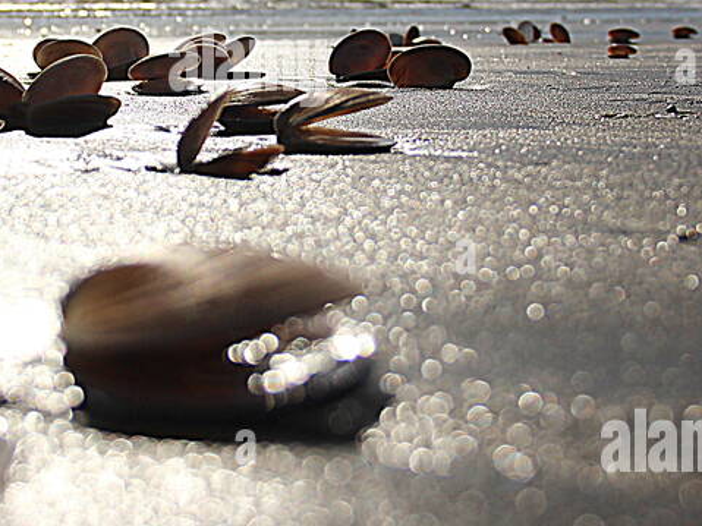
The longest measurement of the broken shell @ (208, 340) is around 4.7 centimetres.
